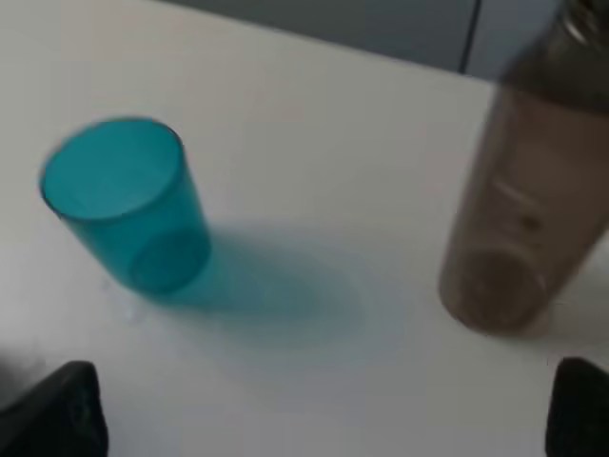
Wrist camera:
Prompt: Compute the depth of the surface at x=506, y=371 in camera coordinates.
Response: 306 millimeters

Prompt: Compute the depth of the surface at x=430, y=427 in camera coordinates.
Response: 294 millimeters

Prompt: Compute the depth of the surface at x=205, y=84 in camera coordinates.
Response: 443 millimeters

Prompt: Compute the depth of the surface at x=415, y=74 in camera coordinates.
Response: 429 millimeters

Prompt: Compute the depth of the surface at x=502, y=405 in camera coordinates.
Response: 297 millimeters

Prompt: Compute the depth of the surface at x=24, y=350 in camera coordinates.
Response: 341 millimeters

